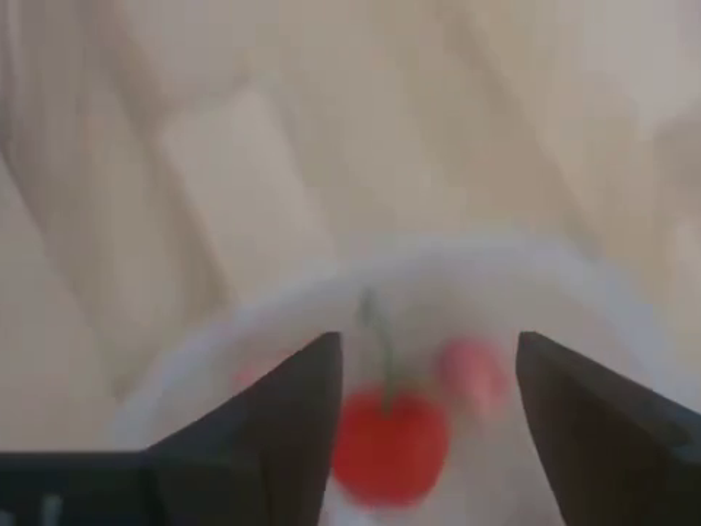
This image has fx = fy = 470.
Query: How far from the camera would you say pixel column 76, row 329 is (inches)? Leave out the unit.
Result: 7.1
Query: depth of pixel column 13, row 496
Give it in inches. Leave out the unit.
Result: 1.5
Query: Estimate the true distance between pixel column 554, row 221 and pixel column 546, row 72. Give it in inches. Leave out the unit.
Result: 2.6
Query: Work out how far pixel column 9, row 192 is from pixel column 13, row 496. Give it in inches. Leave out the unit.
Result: 7.3
